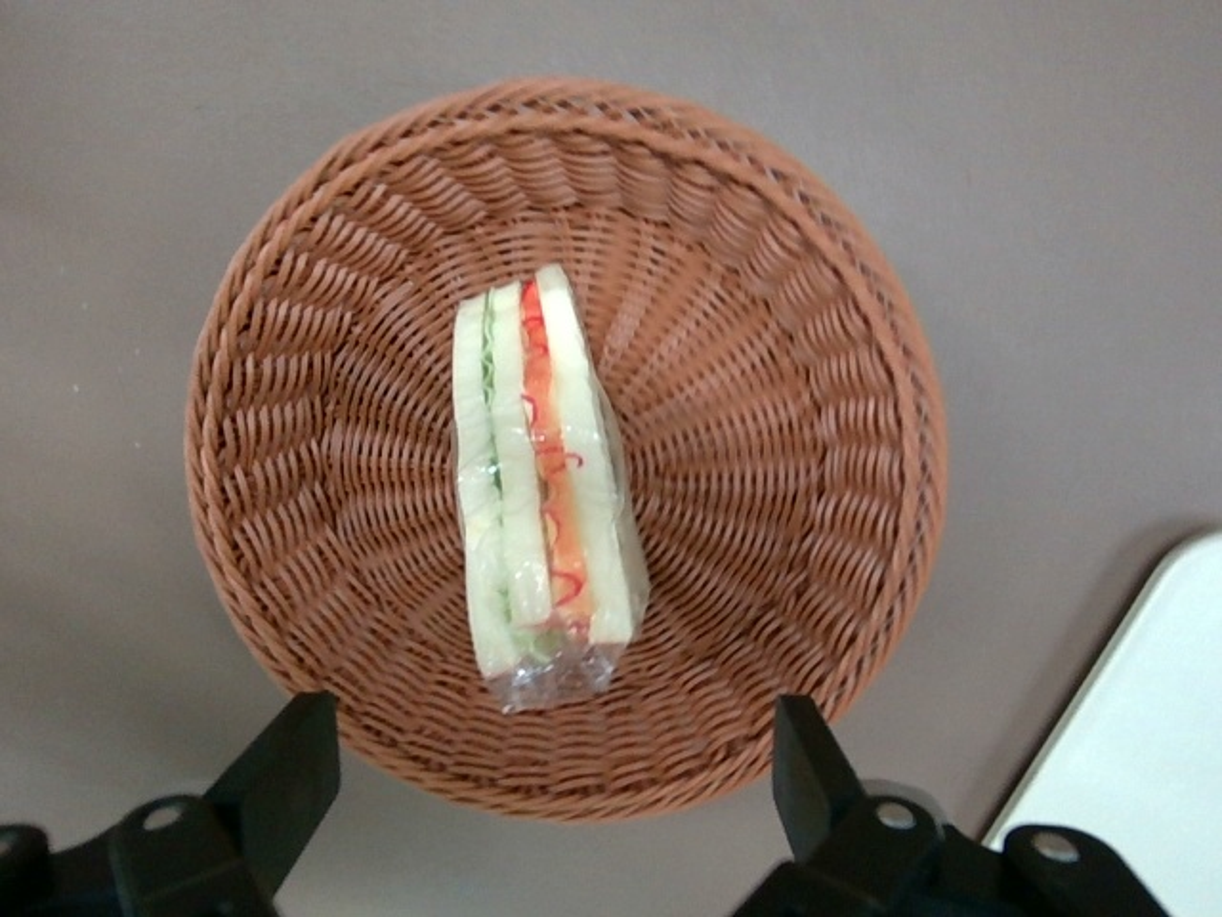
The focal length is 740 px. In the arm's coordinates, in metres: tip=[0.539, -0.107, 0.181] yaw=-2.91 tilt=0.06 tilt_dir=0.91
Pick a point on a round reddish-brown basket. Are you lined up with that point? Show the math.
Round reddish-brown basket: at (766, 371)
Going straight down, the gripper lands at: (583, 607)
Offset right in the picture ≈ 0.069 m
Offset up in the picture ≈ 0.061 m
Picture right, in the arm's axes = (cos(yaw), sin(yaw)) = (cos(-2.91), sin(-2.91)) = (-0.973, -0.230)
Picture up, in the arm's axes = (-sin(yaw), cos(yaw)) = (0.230, -0.973)
Move = offset right × picture right + offset up × picture up = 0.069 × (-0.973, -0.230) + 0.061 × (0.230, -0.973) = (-0.053, -0.075) m
Goal = tip + move = (0.539, -0.107) + (-0.053, -0.075) = (0.486, -0.182) m
Length of the move = √((-0.053)² + (-0.075)²) = 0.092 m
Lined up (within 0.02 m)? 0.092 ≥ 0.02, so no
